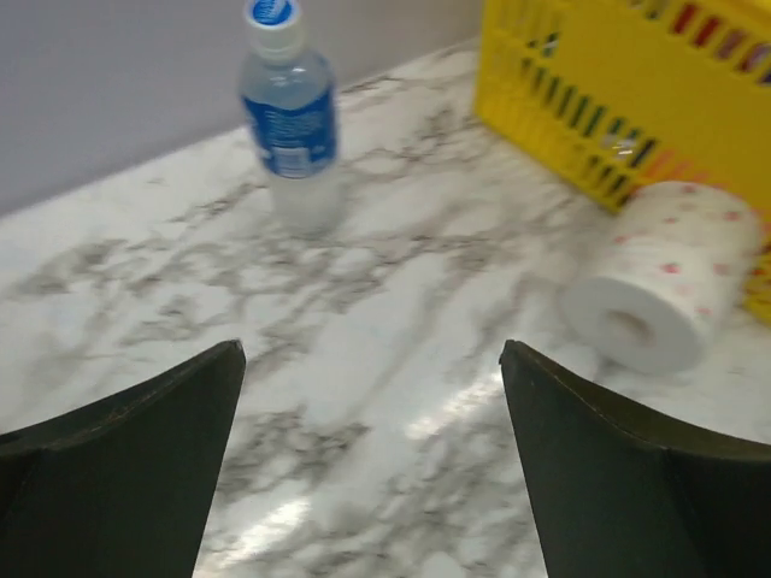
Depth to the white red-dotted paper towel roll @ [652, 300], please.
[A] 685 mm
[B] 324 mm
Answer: [B] 324 mm
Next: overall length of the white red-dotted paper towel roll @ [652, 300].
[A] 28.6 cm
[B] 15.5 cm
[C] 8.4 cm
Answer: [B] 15.5 cm
